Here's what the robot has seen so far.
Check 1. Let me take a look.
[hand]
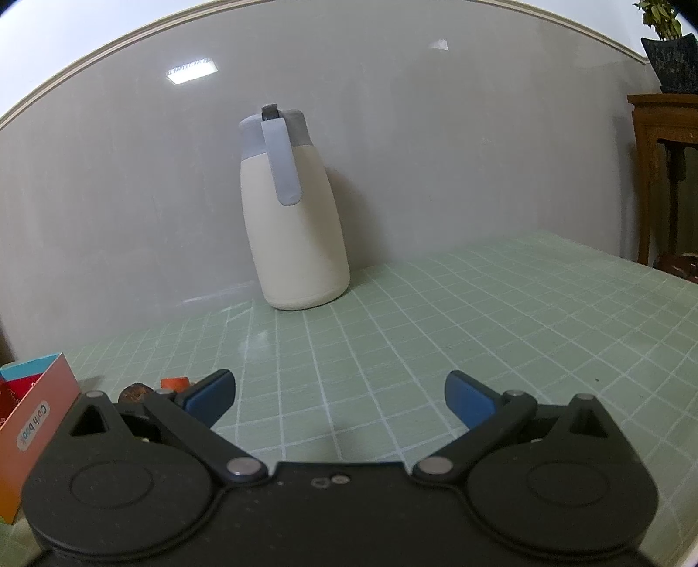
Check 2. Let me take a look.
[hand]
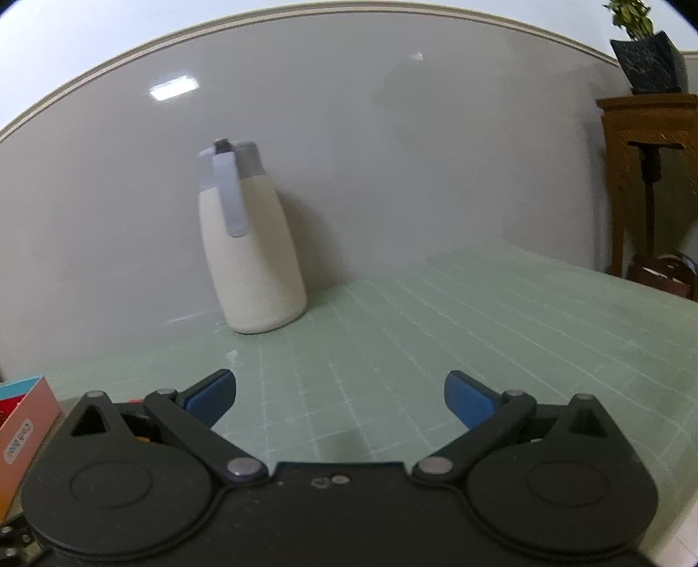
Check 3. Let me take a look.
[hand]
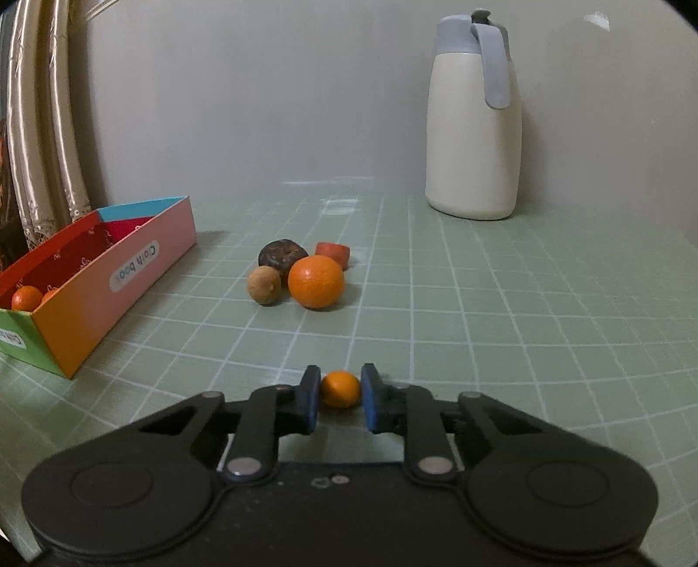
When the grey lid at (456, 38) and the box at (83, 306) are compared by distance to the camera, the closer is the box.
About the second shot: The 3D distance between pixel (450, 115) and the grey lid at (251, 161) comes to 0.404 meters.
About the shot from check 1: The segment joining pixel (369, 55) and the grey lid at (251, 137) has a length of 0.281 meters.
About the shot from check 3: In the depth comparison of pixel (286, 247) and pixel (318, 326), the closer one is pixel (318, 326).
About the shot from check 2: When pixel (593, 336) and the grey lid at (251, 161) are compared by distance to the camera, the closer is pixel (593, 336).
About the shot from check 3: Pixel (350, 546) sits 0.038 meters from the camera.
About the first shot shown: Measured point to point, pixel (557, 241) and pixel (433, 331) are 0.372 meters apart.
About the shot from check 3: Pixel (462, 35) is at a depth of 0.263 meters.
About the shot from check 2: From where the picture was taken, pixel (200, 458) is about 0.057 meters away.
